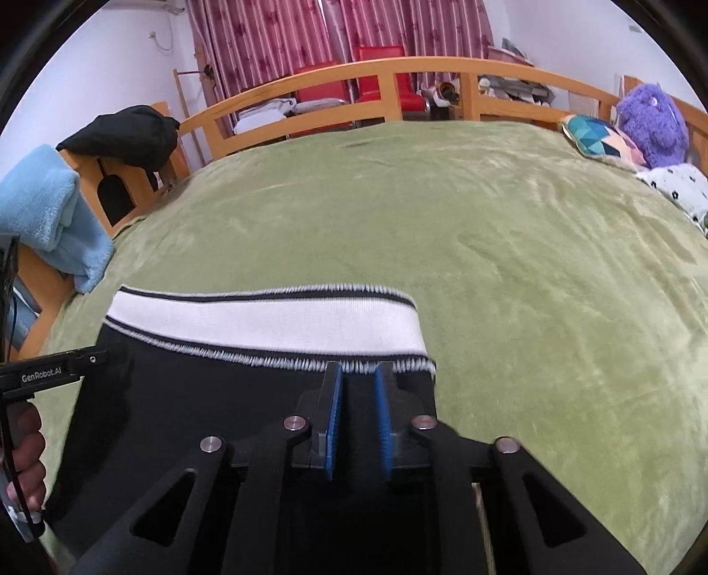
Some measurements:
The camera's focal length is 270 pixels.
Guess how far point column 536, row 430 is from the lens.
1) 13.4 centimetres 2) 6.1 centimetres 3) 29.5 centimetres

1

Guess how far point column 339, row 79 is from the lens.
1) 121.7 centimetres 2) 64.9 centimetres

2

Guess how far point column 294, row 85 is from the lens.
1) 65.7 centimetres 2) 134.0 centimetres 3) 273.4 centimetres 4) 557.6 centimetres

1

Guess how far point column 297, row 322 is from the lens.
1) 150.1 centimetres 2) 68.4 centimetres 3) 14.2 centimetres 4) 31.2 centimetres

3

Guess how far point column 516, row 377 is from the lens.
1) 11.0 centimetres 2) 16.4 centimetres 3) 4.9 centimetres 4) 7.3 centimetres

2

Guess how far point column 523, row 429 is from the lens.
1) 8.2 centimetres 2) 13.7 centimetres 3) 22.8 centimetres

2

